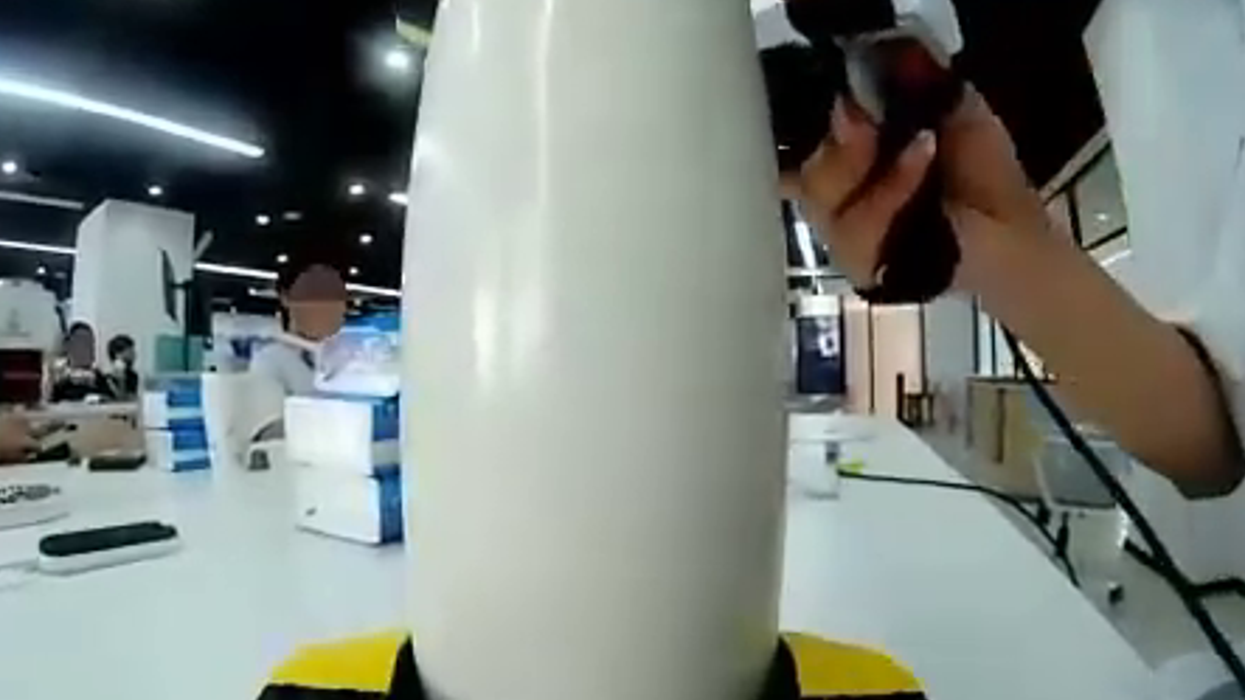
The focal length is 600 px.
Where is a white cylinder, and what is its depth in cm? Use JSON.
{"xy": [594, 254], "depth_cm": 7.0}
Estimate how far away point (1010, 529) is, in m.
0.39
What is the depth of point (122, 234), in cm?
418.4
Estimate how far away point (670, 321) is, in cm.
7.2
